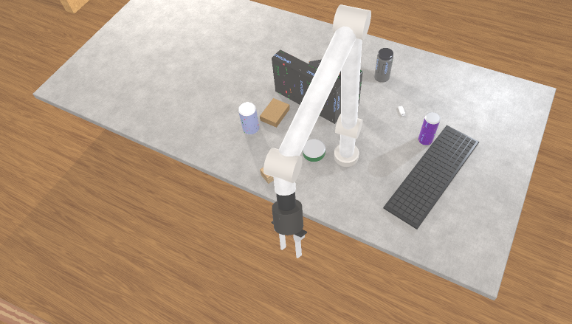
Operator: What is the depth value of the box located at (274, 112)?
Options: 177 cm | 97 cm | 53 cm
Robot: 177 cm
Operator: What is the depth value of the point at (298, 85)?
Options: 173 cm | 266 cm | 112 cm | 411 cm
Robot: 173 cm
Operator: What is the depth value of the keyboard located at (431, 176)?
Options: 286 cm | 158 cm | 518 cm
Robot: 158 cm
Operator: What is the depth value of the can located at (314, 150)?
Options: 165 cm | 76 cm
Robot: 165 cm
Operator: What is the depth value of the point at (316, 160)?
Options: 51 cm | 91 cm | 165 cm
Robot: 165 cm
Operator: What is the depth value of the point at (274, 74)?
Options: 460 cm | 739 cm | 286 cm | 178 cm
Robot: 178 cm
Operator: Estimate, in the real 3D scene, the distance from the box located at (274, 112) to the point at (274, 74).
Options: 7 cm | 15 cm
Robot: 15 cm
